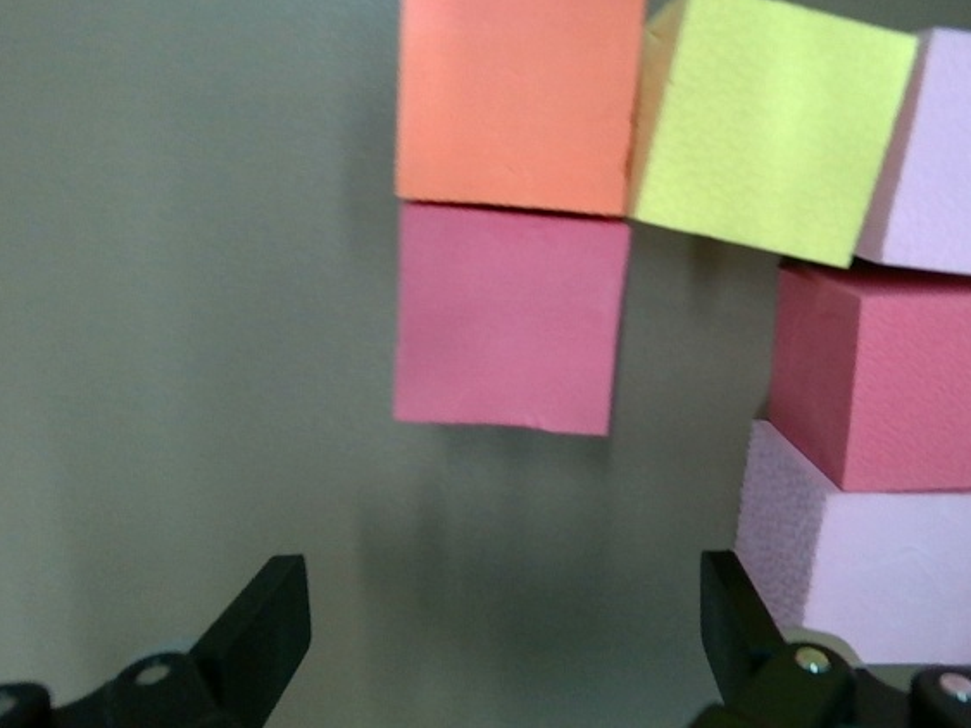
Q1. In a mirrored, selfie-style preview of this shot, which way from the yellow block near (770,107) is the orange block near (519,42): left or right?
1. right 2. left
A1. 1.

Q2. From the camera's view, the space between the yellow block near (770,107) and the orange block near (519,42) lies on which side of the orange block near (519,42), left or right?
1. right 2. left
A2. 1.

